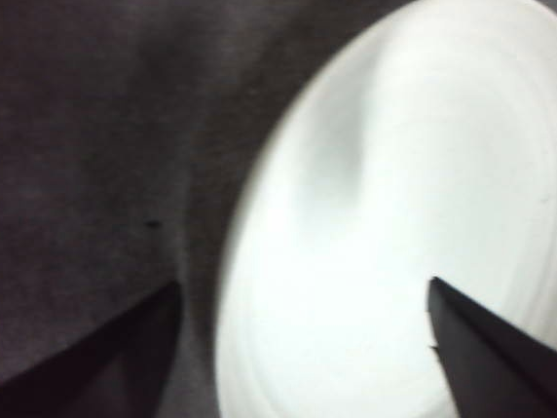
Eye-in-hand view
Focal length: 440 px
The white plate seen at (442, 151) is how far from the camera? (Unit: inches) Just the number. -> 7.2
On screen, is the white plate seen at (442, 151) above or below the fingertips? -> above
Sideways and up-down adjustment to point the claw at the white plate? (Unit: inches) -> right: 2.2, then up: 0.8
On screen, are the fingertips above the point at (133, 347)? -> yes
